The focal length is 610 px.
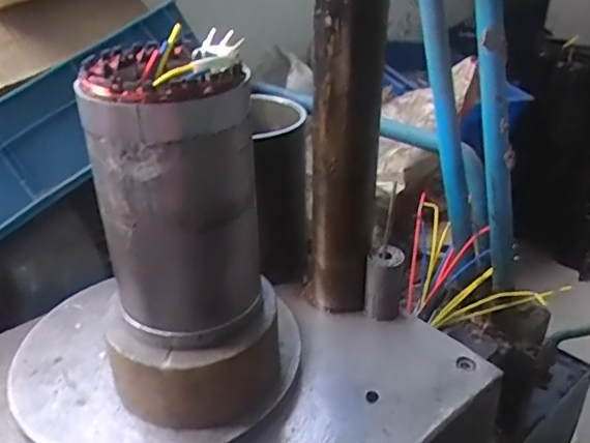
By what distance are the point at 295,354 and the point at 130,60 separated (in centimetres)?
29.9

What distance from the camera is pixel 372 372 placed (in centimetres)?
57.2

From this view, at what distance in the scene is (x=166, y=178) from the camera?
1.321ft

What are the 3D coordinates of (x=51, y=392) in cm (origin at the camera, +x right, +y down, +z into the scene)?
(-21.1, 14.8, 52.4)

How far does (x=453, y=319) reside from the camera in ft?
2.475

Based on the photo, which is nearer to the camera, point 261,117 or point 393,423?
point 393,423

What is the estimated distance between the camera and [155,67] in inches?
17.91

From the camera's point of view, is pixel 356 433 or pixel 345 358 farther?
pixel 345 358

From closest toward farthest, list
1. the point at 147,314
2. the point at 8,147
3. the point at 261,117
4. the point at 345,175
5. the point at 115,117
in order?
1. the point at 115,117
2. the point at 147,314
3. the point at 345,175
4. the point at 8,147
5. the point at 261,117

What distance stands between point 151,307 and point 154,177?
0.120 meters

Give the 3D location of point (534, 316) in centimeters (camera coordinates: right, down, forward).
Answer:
(31.0, 12.2, 78.2)

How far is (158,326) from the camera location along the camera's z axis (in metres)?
0.473

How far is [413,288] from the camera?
2.701 ft

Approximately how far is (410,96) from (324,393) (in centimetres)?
57.7

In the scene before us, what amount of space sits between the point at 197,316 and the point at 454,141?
0.391 metres

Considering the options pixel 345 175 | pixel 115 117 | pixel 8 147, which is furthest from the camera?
pixel 8 147

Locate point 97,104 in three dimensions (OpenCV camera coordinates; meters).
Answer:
(-0.126, -0.075, 0.386)

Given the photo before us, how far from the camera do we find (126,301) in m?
0.483

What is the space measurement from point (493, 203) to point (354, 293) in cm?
19.1

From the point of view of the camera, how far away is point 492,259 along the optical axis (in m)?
0.734

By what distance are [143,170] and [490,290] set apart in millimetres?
508

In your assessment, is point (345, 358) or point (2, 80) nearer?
point (345, 358)

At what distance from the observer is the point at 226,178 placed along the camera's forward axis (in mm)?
419
